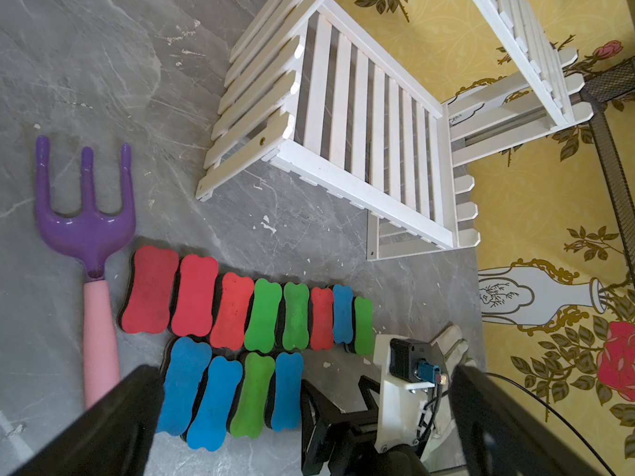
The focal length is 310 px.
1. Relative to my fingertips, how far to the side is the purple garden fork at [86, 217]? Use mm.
Roughly 187mm to the left for the purple garden fork at [86, 217].
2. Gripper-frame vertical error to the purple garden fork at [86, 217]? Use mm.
The up/down move of the end effector in its own frame that lines it up with the purple garden fork at [86, 217] is 41mm down.
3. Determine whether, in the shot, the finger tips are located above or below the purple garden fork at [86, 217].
In the shot, the finger tips are below the purple garden fork at [86, 217].
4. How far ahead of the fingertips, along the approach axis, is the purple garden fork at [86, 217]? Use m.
0.18m.
